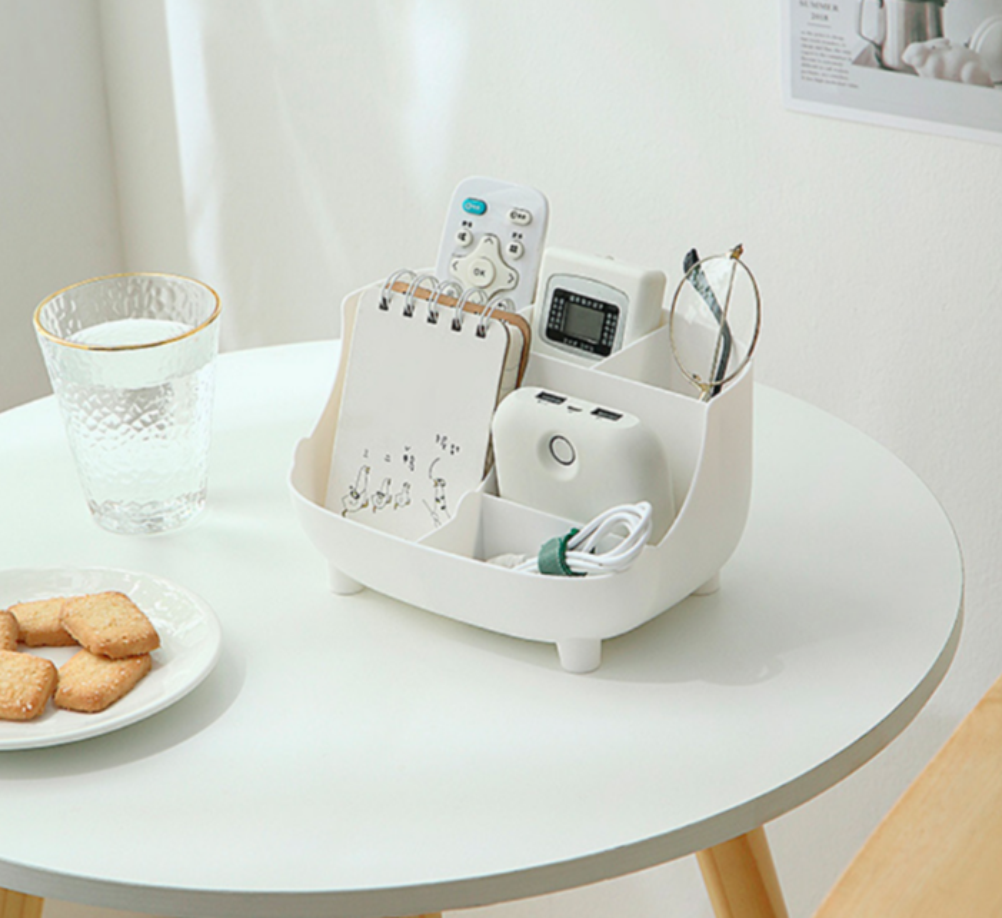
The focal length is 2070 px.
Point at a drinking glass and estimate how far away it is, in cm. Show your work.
Pixel: (135, 393)
Endpoints: (123, 276), (149, 531)
Apparent size = sqrt((149 - 123)^2 + (531 - 276)^2) = 256 px
Physical size ≈ 12.5 cm
Depth = focal length * physical size / apparent size = 2070 * 12.5 / 256 = 101.1 cm
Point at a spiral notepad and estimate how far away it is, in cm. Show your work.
Pixel: (418, 403)
Endpoints: (380, 529), (455, 298)
Apparent size = sqrt((455 - 380)^2 + (529 - 298)^2) = 243 px
Physical size ≈ 11.2 cm
Depth = focal length * physical size / apparent size = 2070 * 11.2 / 243 = 95.4 cm
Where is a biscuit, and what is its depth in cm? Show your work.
Pixel: (109, 625)
Endpoints: (63, 609), (159, 642)
Apparent size = sqrt((159 - 63)^2 + (642 - 609)^2) = 102 px
Physical size ≈ 4.3 cm
Depth = focal length * physical size / apparent size = 2070 * 4.3 / 102 = 87.3 cm
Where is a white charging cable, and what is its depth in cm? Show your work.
Pixel: (588, 545)
Endpoints: (489, 562), (652, 524)
Apparent size = sqrt((652 - 489)^2 + (562 - 524)^2) = 167 px
Physical size ≈ 7.1 cm
Depth = focal length * physical size / apparent size = 2070 * 7.1 / 167 = 88.0 cm
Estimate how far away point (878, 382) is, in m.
1.30
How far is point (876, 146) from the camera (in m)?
1.24
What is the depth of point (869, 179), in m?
1.25
